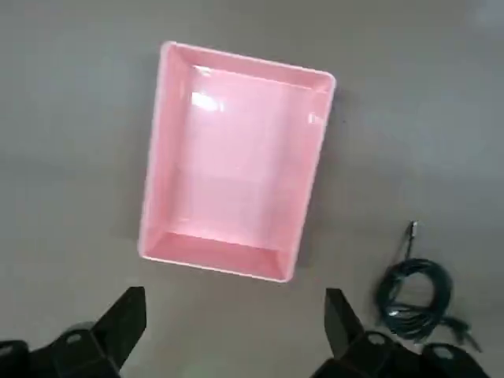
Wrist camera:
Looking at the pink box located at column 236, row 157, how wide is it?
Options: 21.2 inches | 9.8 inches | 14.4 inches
9.8 inches
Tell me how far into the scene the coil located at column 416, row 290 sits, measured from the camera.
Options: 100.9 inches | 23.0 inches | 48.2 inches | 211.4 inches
23.0 inches
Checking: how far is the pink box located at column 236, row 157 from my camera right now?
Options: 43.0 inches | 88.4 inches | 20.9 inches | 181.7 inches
20.9 inches
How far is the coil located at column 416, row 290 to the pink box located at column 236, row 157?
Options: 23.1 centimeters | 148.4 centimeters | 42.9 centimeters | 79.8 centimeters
42.9 centimeters
